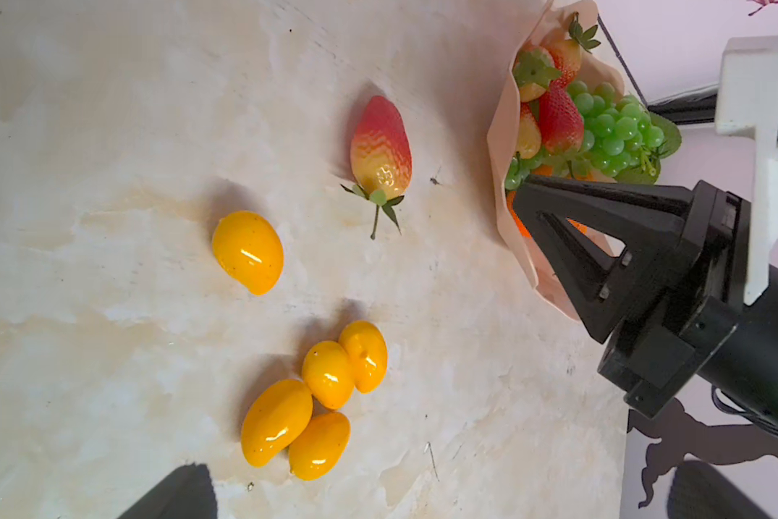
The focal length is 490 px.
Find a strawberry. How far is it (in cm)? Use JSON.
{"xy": [380, 151], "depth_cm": 27.2}
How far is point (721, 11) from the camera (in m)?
0.67
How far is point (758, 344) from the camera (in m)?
0.19
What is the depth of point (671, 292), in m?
0.20
